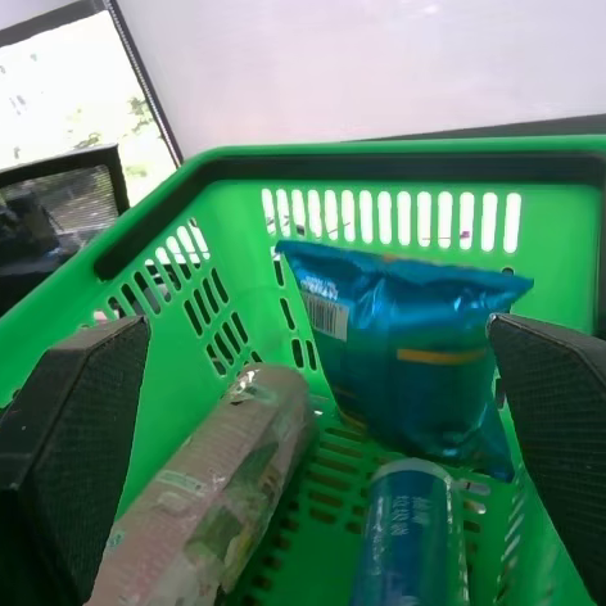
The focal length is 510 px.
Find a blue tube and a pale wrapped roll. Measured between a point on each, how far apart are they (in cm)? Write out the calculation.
Blue tube: at (414, 546), depth ≈ 24.1 cm
Pale wrapped roll: at (213, 494), depth ≈ 27.9 cm
Gap across the image ≈ 10.1 cm
Depth gap = 27.9 - 24.1 = 3.8 cm
Straight-line distance = √(gap across the image² + depth gap²) = √(10.1² + 3.8²) = 10.8 cm
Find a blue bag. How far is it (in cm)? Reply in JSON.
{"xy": [408, 346], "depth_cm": 27.3}
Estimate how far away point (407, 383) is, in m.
0.289
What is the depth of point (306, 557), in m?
0.304
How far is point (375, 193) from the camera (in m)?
0.315
